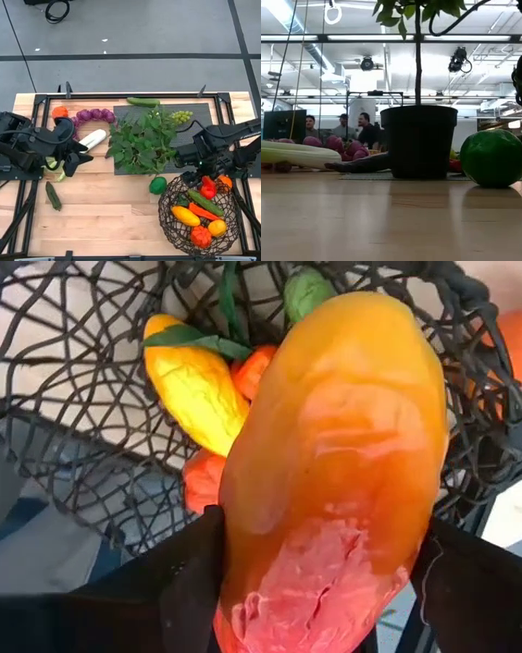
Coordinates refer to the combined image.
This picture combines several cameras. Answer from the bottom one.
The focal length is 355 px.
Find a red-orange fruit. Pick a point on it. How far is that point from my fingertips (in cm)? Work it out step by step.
Where the fingertips would meet: pixel (317, 520), depth: about 10.9 cm
Red-orange fruit: pixel (336, 468), depth: about 7.8 cm
Forward = object depth - fingertip depth = 7.8 - 10.9 = -3.1 cm
Right of the fingertips: about 0.1 cm
Down from the fingertips: about -1.7 cm
Total distance = sqrt(forward^2 + right^2 + down^2) = sqrt((-3.1)^2 + 0.1^2 + (-1.7)^2) = 3.5 cm
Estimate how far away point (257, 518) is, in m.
0.085
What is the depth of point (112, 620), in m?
0.044
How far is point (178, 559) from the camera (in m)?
0.070
